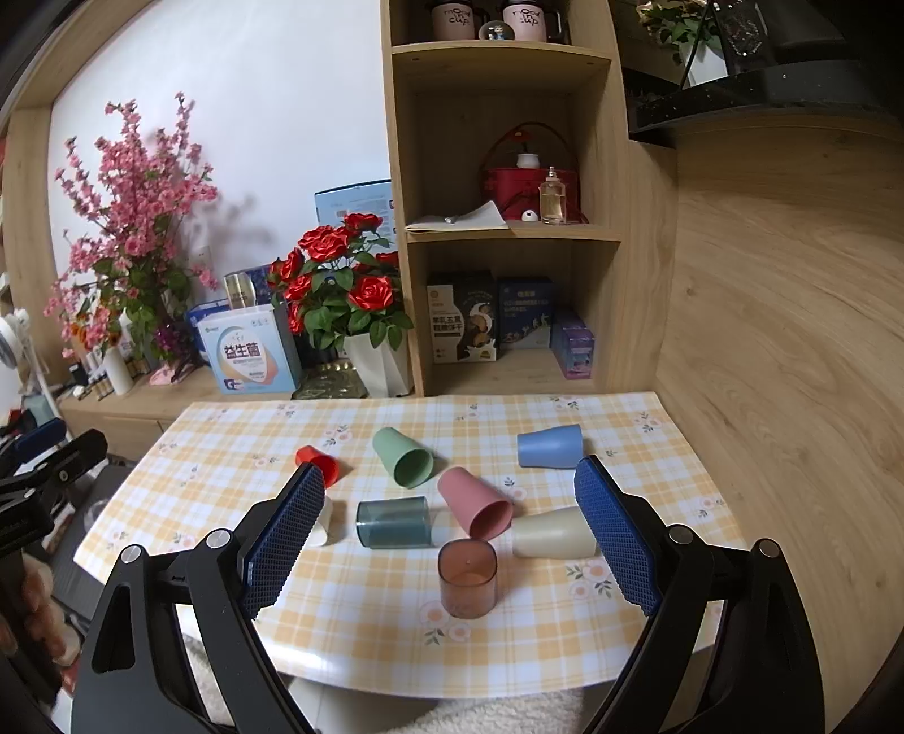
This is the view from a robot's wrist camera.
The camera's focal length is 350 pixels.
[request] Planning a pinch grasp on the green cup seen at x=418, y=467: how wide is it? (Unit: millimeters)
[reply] Roughly 62 millimeters
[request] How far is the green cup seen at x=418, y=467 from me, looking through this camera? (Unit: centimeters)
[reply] Roughly 55.7 centimeters
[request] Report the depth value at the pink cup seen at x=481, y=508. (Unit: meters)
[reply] Roughly 0.409 meters
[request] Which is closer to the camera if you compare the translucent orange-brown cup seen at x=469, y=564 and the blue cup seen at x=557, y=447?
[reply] The translucent orange-brown cup
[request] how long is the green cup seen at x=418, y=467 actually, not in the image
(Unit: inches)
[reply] Roughly 4.5 inches
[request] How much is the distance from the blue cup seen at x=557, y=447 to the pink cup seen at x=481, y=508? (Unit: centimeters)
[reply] Roughly 17.7 centimeters
